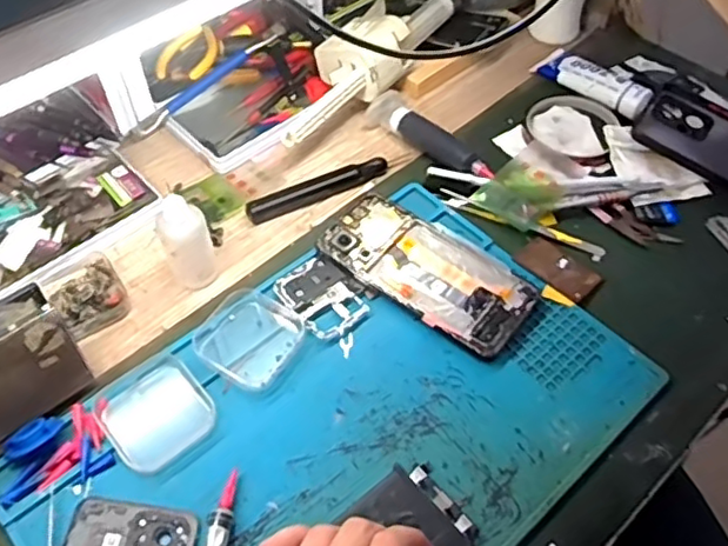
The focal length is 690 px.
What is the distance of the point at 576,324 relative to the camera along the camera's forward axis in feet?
1.619

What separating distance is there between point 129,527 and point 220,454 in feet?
0.215

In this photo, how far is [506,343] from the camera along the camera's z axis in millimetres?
475

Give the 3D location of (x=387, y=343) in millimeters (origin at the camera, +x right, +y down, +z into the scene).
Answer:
(17, 49, 486)

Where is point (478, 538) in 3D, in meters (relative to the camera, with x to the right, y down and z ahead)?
(0.066, 0.155, 0.403)

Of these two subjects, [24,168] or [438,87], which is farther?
[438,87]

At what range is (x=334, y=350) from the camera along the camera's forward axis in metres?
0.481

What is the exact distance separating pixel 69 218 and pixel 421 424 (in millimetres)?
326

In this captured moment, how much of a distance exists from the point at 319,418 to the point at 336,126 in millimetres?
290

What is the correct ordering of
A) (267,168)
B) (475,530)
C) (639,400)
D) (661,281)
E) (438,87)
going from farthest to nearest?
(438,87) → (267,168) → (661,281) → (639,400) → (475,530)

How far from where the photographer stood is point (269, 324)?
0.490 metres

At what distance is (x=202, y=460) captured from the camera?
43.0 centimetres

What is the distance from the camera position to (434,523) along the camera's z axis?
1.318ft

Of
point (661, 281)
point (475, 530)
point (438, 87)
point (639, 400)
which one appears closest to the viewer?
point (475, 530)

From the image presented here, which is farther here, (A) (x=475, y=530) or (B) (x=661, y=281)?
(B) (x=661, y=281)

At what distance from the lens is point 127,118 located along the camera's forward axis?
59.7cm

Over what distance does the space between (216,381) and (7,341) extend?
128mm

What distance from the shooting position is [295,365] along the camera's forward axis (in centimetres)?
47.2

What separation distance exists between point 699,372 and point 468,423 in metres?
0.163

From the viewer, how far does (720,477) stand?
122.4 cm

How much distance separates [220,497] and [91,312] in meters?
0.173

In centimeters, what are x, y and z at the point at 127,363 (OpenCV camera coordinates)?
(-16.5, 6.3, 48.3)

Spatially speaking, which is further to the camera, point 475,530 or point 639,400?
point 639,400
